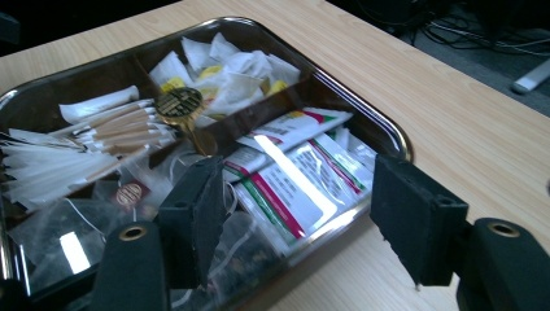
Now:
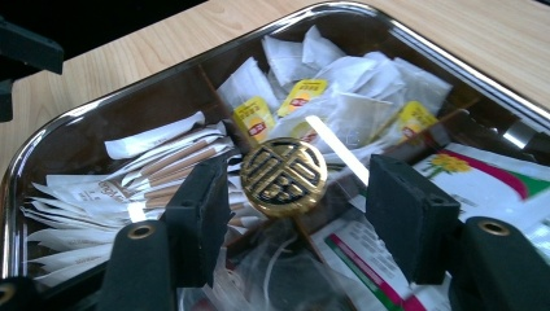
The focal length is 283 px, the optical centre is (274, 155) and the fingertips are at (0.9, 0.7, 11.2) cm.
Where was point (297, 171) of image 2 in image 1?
[189, 102]
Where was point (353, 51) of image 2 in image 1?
[245, 49]
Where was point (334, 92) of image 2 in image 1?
[225, 72]
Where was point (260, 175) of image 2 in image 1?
[167, 104]
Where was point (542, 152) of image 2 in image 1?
[339, 105]
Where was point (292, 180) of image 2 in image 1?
[185, 106]
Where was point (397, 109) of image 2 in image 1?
[268, 84]
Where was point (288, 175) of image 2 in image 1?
[183, 104]
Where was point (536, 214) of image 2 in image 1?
[322, 129]
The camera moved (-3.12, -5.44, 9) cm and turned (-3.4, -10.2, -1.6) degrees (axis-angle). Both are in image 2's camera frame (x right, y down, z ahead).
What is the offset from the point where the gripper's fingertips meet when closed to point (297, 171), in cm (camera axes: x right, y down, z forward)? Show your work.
In image 1: (189, 102)
Lens distortion: small
Corrected for the turn = (189, 102) rotated by (3.4, 10.2, 1.6) degrees = (243, 85)
Parallax in y = 85 - 171 = -86 px
Pixels from centre = 85 - 155 = -70 px
Depth = (focal length * move down - pixels from centre * move ahead) / parallax = (283 * (-5.44) - (-70) * 9) / (-86) = (-1539.52 - (-630)) / (-86) = -909.52 / (-86) = 10.6 cm
Right of the camera = (x - centre x) * depth / focal length = (297 - 274) * 10.6 / 283 = 0.9 cm
Down from the camera = (y - centre y) * depth / focal length = (171 - 155) * 10.6 / 283 = 0.6 cm
From the fingertips = (right, down, depth) - fingertips = (0.9, 0.6, 10.6) - (0.9, 0.7, 11.2) = (0.0, -0.1, -0.6) cm
Would closing now pinch that exact spot? yes
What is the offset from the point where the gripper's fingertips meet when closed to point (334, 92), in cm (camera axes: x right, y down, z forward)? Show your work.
In image 1: (225, 72)
Lens distortion: small
Corrected for the turn = (225, 72) rotated by (3.4, 10.2, 1.6) degrees = (278, 54)
Parallax in x = 278 - 334 = -56 px
Pixels from centre = 278 - 274 = 4 px
Depth = (focal length * move right - pixels from centre * move ahead) / parallax = (283 * (-3.12) - 4 * 9) / (-56) = (-882.96 - 36) / (-56) = -918.96 / (-56) = 16.4 cm
Right of the camera = (x - centre x) * depth / focal length = (334 - 274) * 16.4 / 283 = 3.5 cm
Down from the camera = (y - centre y) * depth / focal length = (92 - 155) * 16.4 / 283 = -3.7 cm
From the fingertips = (right, down, depth) - fingertips = (3.5, -3.7, 16.4) - (0.9, 0.7, 11.2) = (2.6, -4.4, 5.2) cm
Would closing now pinch that exact spot? no
